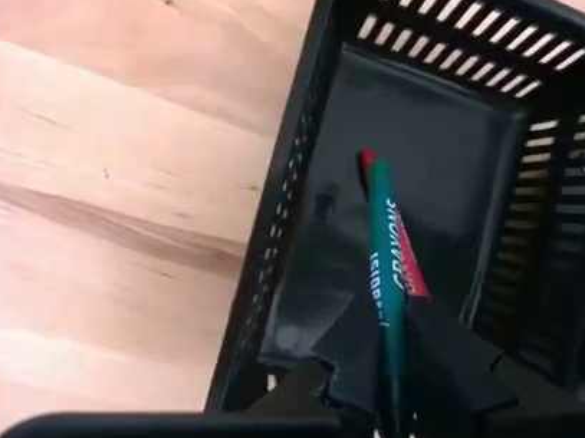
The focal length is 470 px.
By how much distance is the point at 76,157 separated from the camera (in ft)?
0.570

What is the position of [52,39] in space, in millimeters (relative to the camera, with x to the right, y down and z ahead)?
(-81, -61, 173)

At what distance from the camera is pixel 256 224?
0.428 ft

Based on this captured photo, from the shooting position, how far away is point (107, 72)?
0.175 metres

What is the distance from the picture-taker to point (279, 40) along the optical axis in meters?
0.181

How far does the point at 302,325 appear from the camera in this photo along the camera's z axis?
180mm

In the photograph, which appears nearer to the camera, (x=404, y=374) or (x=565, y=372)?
(x=404, y=374)

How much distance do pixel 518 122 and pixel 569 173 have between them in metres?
0.038

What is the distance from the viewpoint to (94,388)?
0.173 m

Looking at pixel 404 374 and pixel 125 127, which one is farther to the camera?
pixel 125 127

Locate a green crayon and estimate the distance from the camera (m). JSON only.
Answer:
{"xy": [387, 283], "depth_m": 0.104}

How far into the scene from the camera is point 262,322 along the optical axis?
0.175 meters

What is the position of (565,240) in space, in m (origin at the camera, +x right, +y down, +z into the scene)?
(0.096, 0.008, 0.154)

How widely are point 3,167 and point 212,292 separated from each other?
0.081m

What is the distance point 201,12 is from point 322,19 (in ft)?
0.227

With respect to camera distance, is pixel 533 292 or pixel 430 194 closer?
pixel 533 292

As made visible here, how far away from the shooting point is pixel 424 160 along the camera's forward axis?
185 millimetres

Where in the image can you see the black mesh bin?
(571, 188)

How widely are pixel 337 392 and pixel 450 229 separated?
13.9cm
